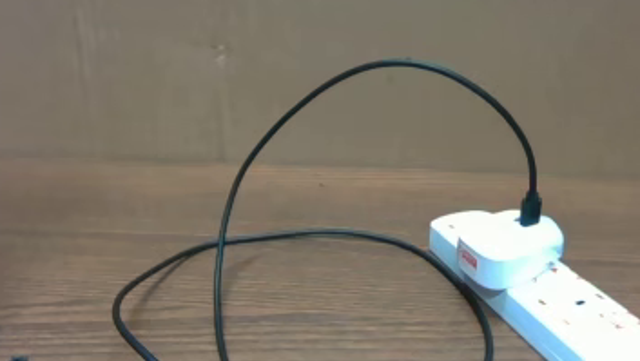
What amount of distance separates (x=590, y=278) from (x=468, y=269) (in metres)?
0.114

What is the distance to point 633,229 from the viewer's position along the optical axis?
508mm

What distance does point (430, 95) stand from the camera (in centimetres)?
60.2

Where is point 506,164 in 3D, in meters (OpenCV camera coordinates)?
(0.200, -0.017, 0.621)

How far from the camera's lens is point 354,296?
1.396 ft

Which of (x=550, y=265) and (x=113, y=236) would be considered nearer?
(x=550, y=265)

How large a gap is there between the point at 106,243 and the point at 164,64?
213mm

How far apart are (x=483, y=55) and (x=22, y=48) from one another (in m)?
0.477

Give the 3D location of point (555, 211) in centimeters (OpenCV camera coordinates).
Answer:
(22.1, 2.9, 53.8)

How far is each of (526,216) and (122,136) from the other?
450 mm

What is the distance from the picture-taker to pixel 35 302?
0.427 m

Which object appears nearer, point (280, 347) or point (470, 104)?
point (280, 347)

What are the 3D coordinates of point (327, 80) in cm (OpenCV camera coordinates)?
(0.8, -10.0, 59.5)

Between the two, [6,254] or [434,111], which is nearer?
[6,254]

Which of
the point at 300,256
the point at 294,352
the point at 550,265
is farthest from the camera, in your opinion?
the point at 300,256

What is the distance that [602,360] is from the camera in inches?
12.78

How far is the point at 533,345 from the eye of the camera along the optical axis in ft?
1.213

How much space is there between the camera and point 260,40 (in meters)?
0.600

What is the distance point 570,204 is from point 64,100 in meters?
0.537

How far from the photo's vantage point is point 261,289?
0.435 meters

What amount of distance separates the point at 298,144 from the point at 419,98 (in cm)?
13.8

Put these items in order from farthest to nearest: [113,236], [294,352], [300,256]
[113,236], [300,256], [294,352]

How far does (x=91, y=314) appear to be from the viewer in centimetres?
41.2
